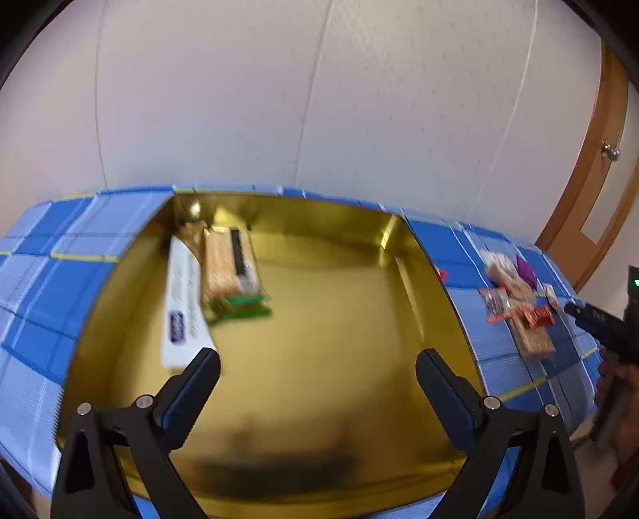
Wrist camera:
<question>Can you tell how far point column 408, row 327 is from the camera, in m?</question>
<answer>roughly 0.223 m</answer>
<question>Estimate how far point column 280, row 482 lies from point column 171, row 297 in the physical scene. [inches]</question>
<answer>roughly 6.6 in</answer>
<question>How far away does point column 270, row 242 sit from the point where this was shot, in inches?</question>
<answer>roughly 10.8 in</answer>
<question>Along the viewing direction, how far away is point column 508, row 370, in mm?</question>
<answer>roughly 199 mm</answer>
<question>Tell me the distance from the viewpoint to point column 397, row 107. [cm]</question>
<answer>roughly 31.3 cm</answer>
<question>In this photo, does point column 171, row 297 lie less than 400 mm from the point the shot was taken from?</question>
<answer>yes</answer>
